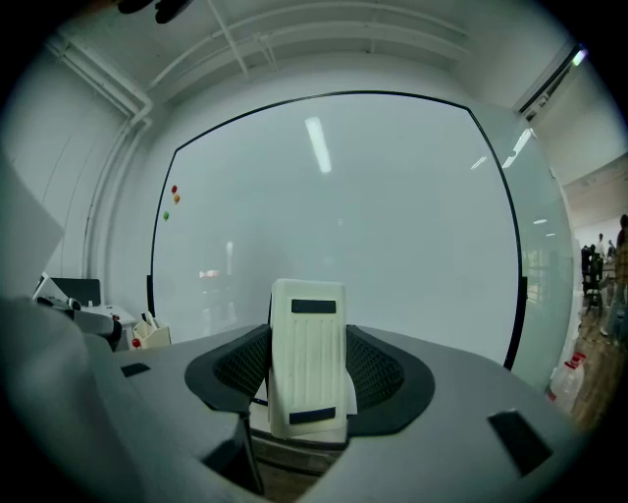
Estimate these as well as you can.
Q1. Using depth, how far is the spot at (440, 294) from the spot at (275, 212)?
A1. Somewhere around 38.4 cm.

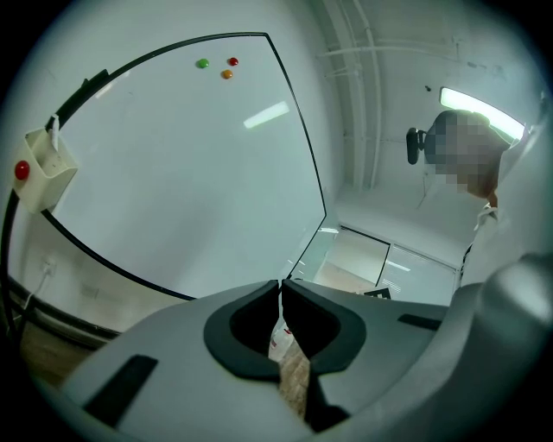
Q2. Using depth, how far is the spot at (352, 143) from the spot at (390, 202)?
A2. Somewhere around 137.6 cm.

